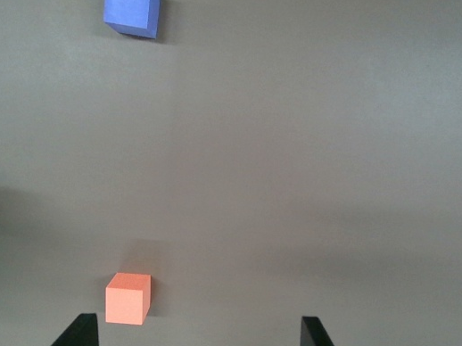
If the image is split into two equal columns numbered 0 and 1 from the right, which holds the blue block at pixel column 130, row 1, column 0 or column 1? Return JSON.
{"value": "column 1"}
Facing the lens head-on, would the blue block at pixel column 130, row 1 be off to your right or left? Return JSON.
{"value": "right"}
